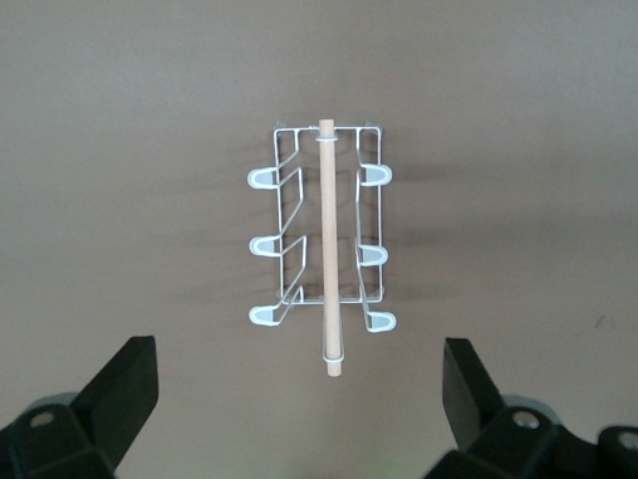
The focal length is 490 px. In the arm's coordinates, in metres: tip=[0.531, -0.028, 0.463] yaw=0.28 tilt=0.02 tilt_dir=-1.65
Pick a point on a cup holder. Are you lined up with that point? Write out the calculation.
Cup holder: at (324, 247)
Going straight down, the gripper lands at: (321, 217)
Gap right in the image ≈ 0.002 m
Gap up in the image ≈ -0.029 m
Image right, in the arm's axes = (cos(yaw), sin(yaw)) = (cos(0.28), sin(0.28)) = (0.961, 0.276)
Image up, in the arm's axes = (-sin(yaw), cos(yaw)) = (-0.276, 0.961)
Move = gap right × image right + gap up × image up = 0.002 × (0.961, 0.276) + (-0.029) × (-0.276, 0.961) = (0.010, -0.027) m
New position = tip + move = (0.531, -0.028) + (0.010, -0.027) = (0.541, -0.055) m
Length of the move = √(0.010² + (-0.027)²) = 0.029 m
Lined up (within 0.02 m)? 0.029 ≥ 0.02, so no
